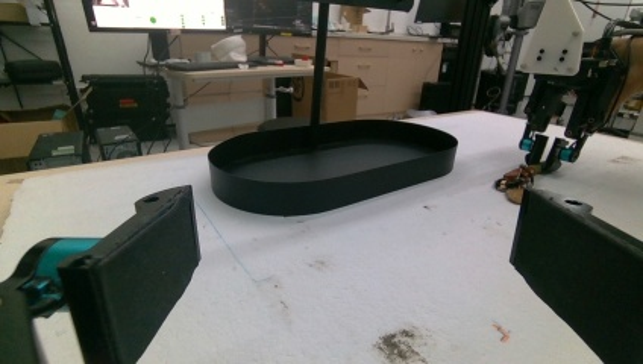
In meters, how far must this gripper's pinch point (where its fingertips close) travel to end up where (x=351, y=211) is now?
0.177

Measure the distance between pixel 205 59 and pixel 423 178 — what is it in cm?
167.3

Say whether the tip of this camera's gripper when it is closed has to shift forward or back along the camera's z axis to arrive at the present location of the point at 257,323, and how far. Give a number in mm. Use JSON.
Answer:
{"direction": "forward", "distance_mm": 57}

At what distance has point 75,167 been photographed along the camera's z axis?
36.4cm

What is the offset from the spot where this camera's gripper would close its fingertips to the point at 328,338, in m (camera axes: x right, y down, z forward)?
(-0.006, 0.071, 0.050)

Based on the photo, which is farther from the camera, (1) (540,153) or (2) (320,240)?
(1) (540,153)

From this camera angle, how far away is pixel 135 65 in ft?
8.866

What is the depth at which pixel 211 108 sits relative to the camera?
1899 millimetres

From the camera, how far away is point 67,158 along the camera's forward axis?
4.066 feet

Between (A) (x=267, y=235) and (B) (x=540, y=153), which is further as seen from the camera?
(B) (x=540, y=153)

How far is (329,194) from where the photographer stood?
0.279m

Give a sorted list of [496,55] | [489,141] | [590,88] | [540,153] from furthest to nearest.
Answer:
[496,55] → [489,141] → [540,153] → [590,88]

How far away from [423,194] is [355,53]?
2.590 m

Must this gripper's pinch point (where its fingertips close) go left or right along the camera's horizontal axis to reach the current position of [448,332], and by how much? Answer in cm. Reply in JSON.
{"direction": "right", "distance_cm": 5.6}

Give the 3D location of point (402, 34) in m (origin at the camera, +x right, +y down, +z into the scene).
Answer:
(0.747, -1.368, 3.030)

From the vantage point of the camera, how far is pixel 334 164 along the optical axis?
38.8 centimetres

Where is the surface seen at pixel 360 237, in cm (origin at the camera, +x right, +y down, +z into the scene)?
(2.9, 4.2, 25.1)

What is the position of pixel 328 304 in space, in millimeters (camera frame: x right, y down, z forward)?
(4, 69, 186)

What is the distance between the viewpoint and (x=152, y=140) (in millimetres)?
2559

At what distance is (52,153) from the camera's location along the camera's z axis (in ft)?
4.060

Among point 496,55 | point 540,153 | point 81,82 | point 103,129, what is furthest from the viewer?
point 496,55

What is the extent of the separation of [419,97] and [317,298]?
3.303 metres

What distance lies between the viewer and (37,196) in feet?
0.958

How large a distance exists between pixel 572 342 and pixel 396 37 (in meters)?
3.017

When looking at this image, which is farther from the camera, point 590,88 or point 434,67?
point 434,67

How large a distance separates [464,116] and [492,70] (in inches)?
123.30

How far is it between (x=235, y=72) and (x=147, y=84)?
1239 millimetres
